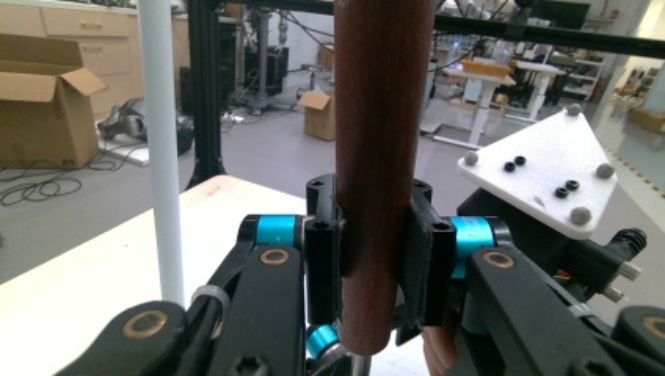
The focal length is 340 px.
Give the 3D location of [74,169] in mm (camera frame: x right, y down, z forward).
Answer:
(-1467, -104, 1917)

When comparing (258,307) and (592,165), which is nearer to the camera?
(258,307)

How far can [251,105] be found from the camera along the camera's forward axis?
3359 millimetres

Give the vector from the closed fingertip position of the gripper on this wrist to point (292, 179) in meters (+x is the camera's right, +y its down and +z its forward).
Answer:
(-0.266, -0.064, 2.064)

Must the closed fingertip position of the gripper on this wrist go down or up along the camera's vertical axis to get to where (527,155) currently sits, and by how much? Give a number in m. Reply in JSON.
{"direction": "up", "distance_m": 0.021}

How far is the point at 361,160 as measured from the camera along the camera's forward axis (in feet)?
0.26

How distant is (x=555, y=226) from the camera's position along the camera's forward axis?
0.12 meters

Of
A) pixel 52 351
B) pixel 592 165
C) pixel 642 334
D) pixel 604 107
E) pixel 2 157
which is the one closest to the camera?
pixel 642 334

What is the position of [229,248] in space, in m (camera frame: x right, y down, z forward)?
(-0.149, 0.087, 0.491)

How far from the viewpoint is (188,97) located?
2.82m

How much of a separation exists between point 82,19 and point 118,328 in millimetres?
2892

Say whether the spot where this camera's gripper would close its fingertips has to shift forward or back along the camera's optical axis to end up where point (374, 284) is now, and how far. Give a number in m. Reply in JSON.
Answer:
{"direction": "back", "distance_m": 0.020}

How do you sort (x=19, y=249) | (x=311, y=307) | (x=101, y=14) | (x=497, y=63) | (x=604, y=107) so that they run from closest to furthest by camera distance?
1. (x=311, y=307)
2. (x=19, y=249)
3. (x=101, y=14)
4. (x=497, y=63)
5. (x=604, y=107)

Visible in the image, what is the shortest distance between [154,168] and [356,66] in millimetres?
221

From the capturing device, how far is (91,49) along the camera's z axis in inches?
89.34

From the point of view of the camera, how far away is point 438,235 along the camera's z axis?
75 millimetres

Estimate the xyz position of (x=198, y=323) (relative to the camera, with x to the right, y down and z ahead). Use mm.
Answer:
(-24, 24, 60)

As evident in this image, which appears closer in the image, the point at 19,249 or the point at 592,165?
the point at 592,165

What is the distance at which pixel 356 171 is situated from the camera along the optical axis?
0.266 ft

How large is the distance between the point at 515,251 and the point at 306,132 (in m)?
2.94

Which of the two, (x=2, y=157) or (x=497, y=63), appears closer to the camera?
(x=2, y=157)

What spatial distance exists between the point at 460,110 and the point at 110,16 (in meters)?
3.60

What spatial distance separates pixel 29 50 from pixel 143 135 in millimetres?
690

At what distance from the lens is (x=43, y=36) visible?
1.84m

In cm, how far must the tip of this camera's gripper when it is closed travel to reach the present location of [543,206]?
6.7

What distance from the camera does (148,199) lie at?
5.769ft
